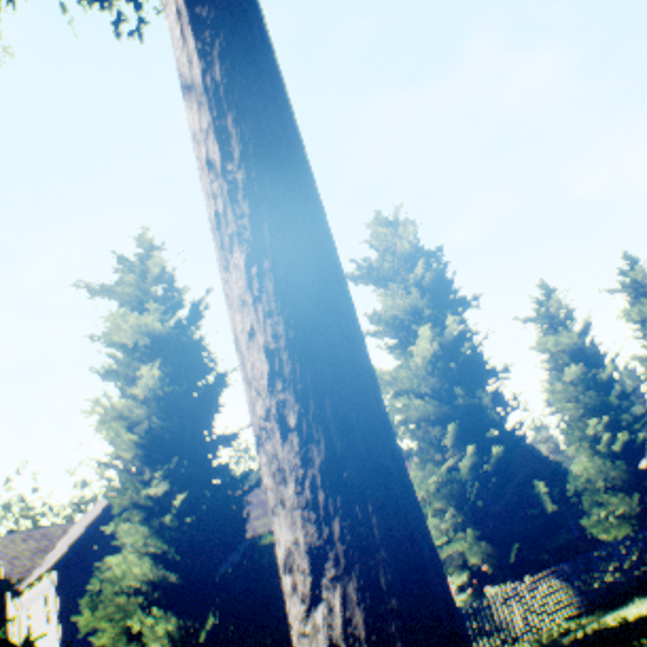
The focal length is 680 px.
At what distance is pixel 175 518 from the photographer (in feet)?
51.4

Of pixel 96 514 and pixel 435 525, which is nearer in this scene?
pixel 435 525

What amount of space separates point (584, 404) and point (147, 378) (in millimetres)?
17033

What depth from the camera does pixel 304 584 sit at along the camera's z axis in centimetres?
265

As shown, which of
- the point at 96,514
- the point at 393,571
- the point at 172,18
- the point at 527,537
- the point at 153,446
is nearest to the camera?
the point at 393,571

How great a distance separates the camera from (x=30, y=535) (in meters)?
50.1

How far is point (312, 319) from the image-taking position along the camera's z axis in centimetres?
291

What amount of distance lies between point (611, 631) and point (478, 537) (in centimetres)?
576

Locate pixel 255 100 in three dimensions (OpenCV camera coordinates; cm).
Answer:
(-33, -110, 321)

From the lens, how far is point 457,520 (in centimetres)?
2166

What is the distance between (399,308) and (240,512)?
30.5ft

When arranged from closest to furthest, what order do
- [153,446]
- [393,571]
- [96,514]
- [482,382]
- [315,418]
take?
[393,571], [315,418], [153,446], [482,382], [96,514]

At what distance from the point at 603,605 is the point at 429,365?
8.07 metres

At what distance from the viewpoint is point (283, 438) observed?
9.18ft

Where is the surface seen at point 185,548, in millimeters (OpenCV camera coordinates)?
(-3054, 4913, 16241)

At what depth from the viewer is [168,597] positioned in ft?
54.9

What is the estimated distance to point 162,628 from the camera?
47.4 feet

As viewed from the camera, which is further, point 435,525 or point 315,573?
point 435,525

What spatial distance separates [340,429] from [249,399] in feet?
1.38

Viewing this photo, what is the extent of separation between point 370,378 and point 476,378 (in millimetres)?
20380

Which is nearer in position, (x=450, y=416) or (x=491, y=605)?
(x=491, y=605)

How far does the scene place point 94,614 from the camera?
1669 centimetres

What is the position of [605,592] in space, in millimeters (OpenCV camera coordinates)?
(7808, 7242, 19659)
